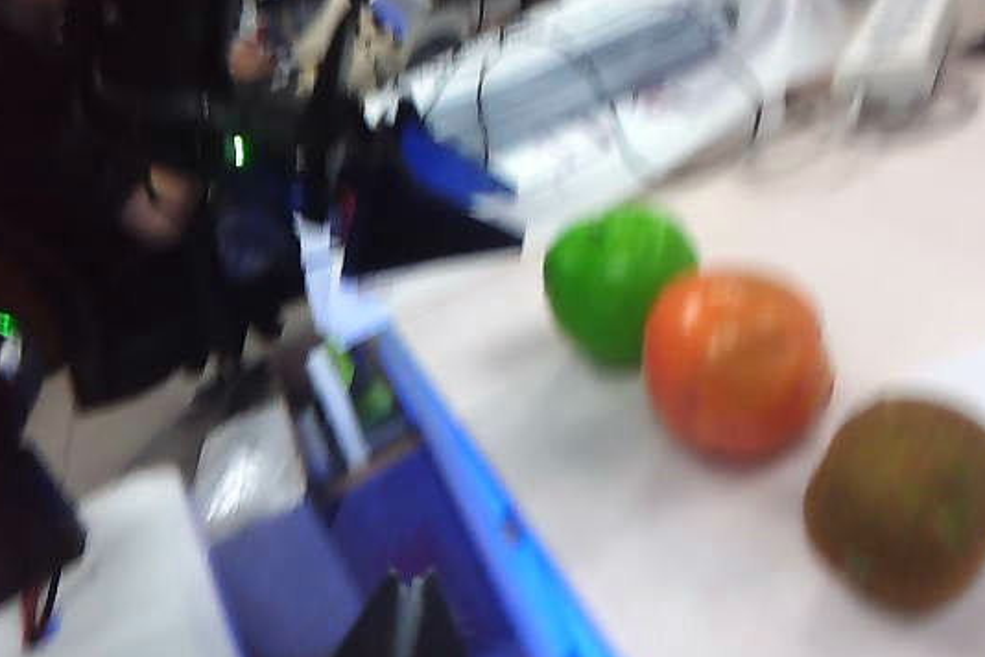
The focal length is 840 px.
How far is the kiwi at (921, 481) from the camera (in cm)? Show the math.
Actual size ≈ 6.5 cm
Edge pixels: (853, 584), (965, 415)
Size in the image = √((965 − 853)² + (584 − 415)²) = 203 px
Depth = focal length × actual size ÷ size in the image = 840 × 6.5 ÷ 203 = 26.9 cm
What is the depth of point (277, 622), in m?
1.320
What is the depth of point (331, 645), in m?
1.362
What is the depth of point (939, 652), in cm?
25.8
